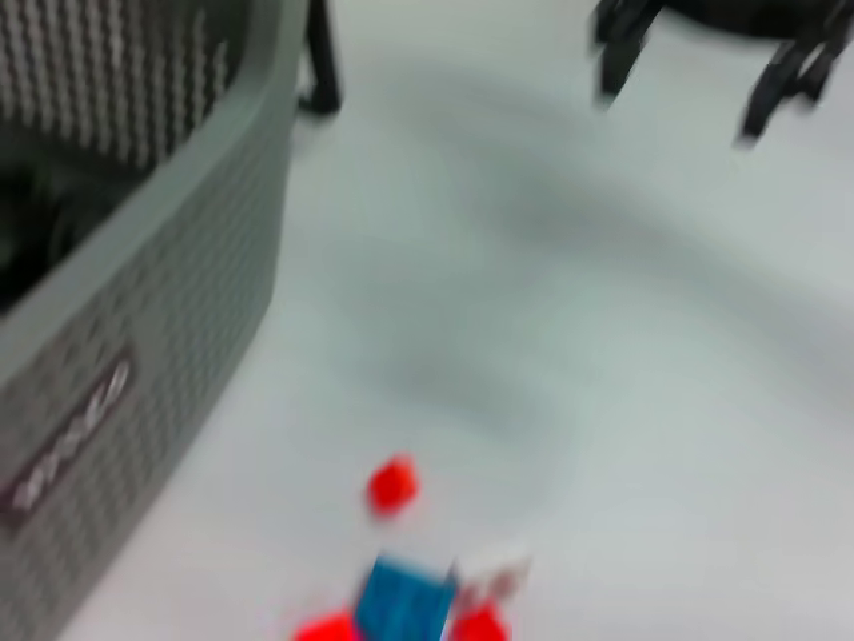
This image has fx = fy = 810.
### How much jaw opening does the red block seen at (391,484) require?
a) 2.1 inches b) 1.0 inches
b

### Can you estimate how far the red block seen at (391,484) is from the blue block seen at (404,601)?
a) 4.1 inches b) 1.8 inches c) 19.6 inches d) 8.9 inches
b

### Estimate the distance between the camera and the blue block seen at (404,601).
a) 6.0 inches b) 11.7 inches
b

